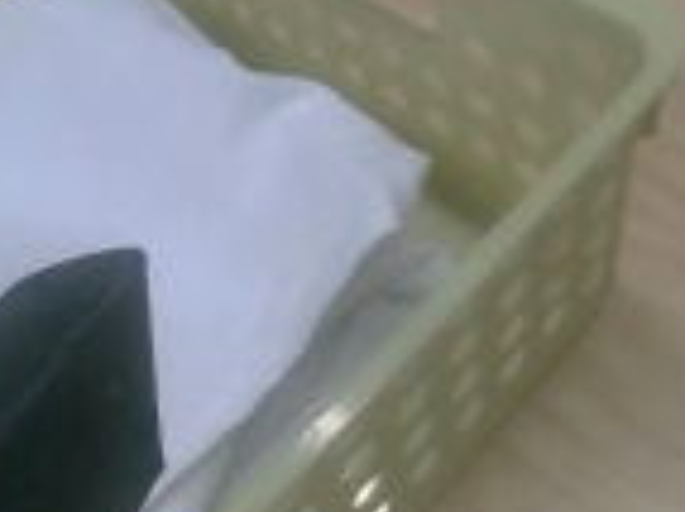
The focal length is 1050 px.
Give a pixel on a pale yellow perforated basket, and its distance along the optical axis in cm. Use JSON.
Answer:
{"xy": [538, 74], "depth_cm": 22.8}

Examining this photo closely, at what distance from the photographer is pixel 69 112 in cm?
27.2

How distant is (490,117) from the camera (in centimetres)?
25.0

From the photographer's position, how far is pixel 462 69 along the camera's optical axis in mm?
248

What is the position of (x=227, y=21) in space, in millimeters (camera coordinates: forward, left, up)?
(318, 34, 71)

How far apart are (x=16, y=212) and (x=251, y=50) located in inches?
3.58

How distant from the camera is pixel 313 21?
0.285 meters

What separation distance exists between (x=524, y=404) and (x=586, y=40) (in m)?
0.088

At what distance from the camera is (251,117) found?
0.260m

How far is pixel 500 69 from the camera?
237 millimetres

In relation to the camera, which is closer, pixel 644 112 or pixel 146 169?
pixel 644 112

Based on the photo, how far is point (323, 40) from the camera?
28.6cm

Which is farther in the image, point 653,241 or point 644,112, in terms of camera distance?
point 653,241

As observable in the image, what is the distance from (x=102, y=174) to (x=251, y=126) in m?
0.040

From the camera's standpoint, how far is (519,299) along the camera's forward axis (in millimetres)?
204

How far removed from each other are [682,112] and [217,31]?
0.468 ft

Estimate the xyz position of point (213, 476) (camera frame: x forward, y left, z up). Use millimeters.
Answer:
(227, 27, -47)

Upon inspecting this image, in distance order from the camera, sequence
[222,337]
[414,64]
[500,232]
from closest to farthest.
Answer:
[500,232]
[222,337]
[414,64]
